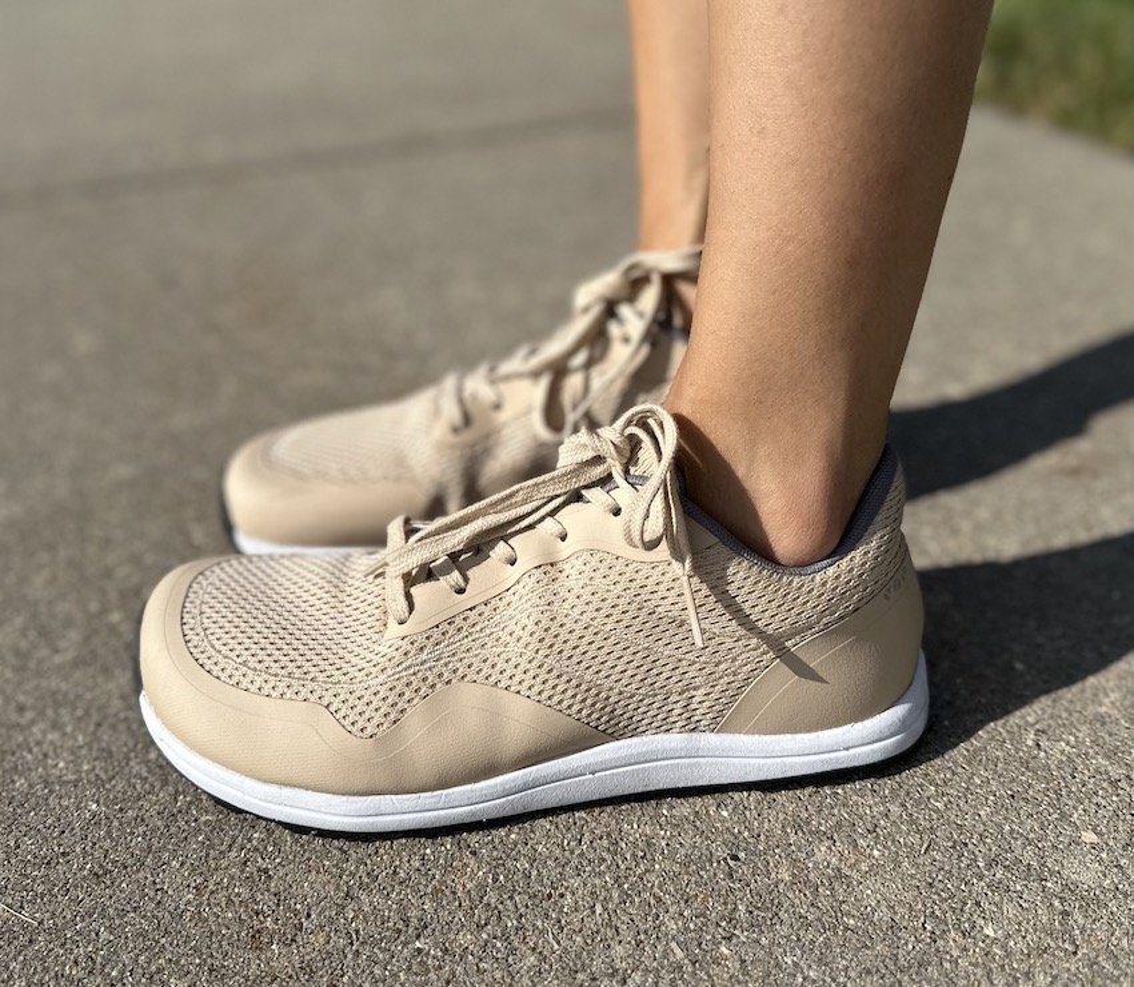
the beige sneaker near (535, 651) measured width = 0.11 m
real distance the beige sneaker near (535, 651) to the white rubber sole near (567, 772) = 0.05 m
the white rubber sole near (567, 772) depth value = 0.61 m
est. length of the beige sneaker near (535, 651) = 0.26 m
the white rubber sole near (567, 772) length = 0.25 m
